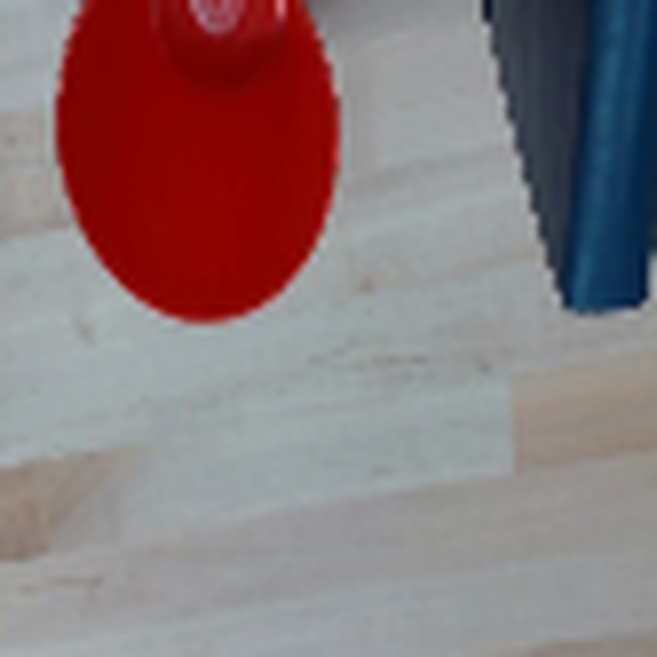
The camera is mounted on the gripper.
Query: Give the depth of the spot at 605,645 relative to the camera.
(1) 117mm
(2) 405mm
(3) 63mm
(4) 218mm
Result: 2
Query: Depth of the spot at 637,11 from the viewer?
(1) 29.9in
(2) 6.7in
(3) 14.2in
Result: 2
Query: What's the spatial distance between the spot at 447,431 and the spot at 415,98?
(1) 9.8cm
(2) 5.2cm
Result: 1
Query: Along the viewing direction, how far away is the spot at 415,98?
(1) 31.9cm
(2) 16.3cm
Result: 1
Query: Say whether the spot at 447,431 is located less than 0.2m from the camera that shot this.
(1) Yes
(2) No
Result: 2
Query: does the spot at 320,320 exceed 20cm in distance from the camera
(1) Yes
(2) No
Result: 1
